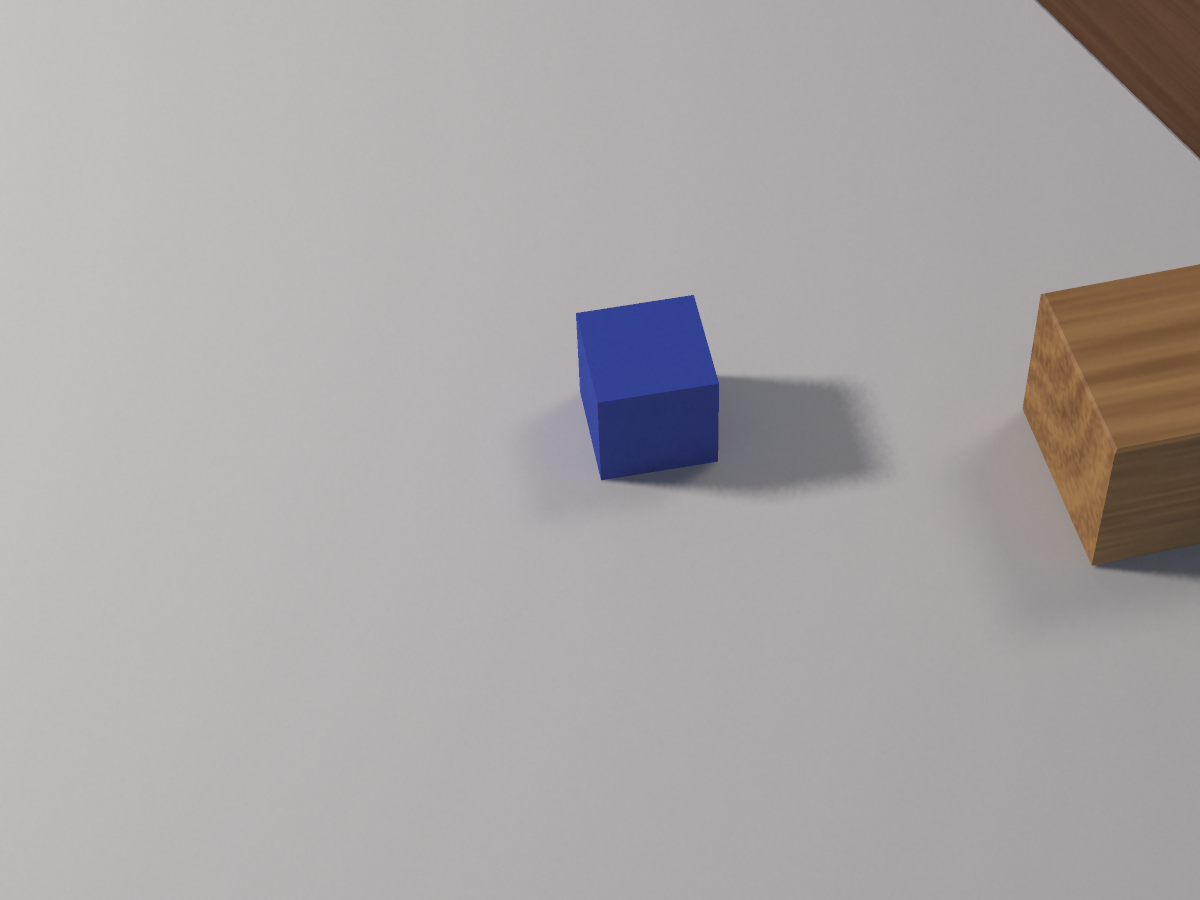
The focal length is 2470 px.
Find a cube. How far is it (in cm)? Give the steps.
Location: (648, 387)
Edges: (636, 304), (662, 470)
Size in pixels = sqrt((662 - 636)^2 + (470 - 304)^2) = 168 px
Real size: about 2.8 cm
Depth = focal length * real size / size in pixels = 2470 * 2.8 / 168 = 41.2 cm
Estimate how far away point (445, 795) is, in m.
0.380
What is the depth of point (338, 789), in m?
0.382
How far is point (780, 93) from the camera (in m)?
0.479
